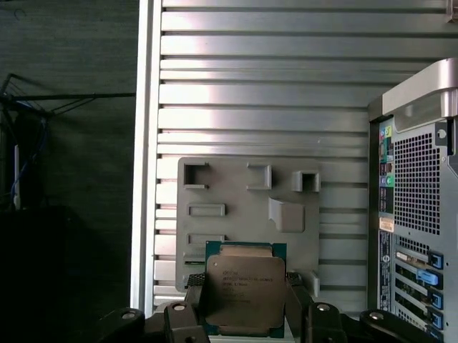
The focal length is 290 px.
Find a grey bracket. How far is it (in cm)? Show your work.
Location: (305, 181)
Edge pixels: (292, 181), (320, 181)
Size in the image = 320 - 292 = 28 px
Physical size ≈ 4.0 cm
Depth = focal length × physical size / size in the image = 290 × 4.0 / 28 = 41.4 cm
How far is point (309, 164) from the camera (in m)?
0.44
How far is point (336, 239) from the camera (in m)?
0.44
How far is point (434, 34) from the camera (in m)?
0.44
